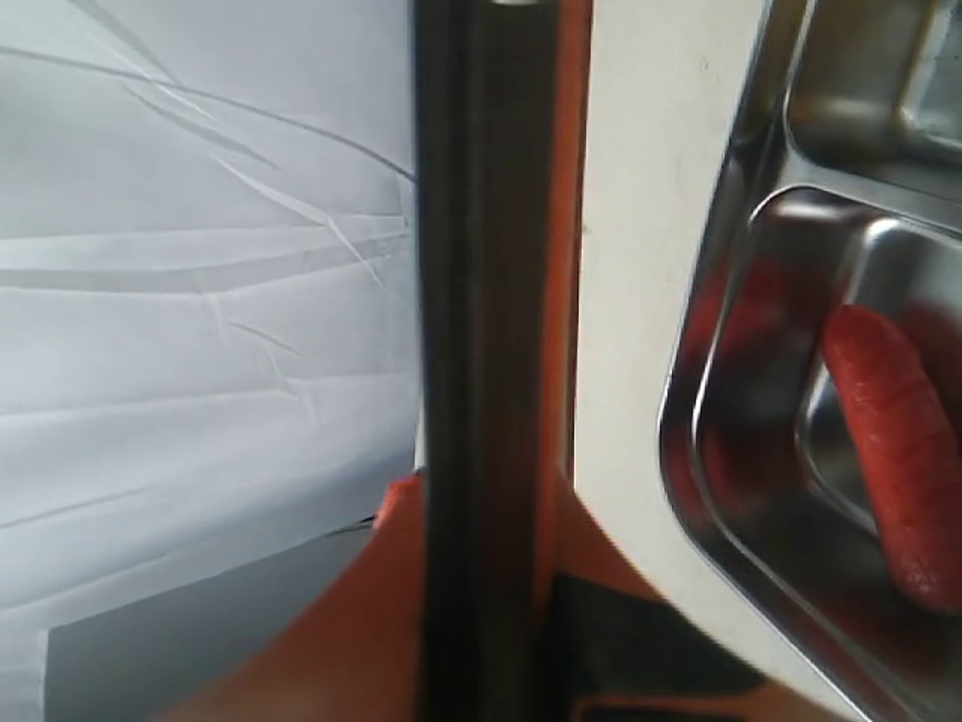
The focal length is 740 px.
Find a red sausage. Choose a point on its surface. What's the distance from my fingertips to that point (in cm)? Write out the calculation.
Where the fingertips would meet: at (489, 524), depth ≈ 12.0 cm
Red sausage: at (899, 427), depth ≈ 23.3 cm
Ahead = object depth - fingertip depth = 23.3 - 12.0 = 11.3 cm
Right of the fingertips ≈ 13.0 cm
Down from the fingertips ≈ 0.0 cm
Distance = √(ahead² + right² + down²) = √(11.3² + 13.0² + 0.0²) = 17.2 cm
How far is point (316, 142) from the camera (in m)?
0.64
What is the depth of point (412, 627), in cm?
7.3
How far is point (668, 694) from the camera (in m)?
0.06
